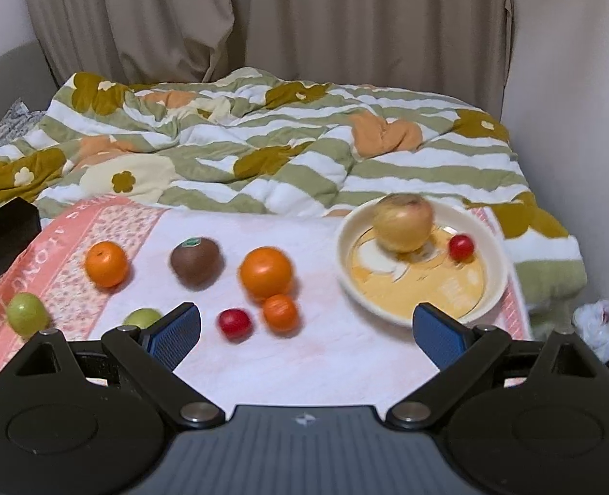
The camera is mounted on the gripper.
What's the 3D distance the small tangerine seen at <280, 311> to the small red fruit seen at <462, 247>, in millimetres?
222 millimetres.

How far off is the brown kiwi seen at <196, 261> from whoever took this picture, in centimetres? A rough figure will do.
39 centimetres.

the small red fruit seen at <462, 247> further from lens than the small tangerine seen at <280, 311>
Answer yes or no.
Yes.

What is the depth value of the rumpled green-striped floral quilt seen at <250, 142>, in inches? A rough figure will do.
40 inches.

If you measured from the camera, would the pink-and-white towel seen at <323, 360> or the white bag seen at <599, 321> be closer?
The pink-and-white towel.

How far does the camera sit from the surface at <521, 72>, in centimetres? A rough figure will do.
102 centimetres.

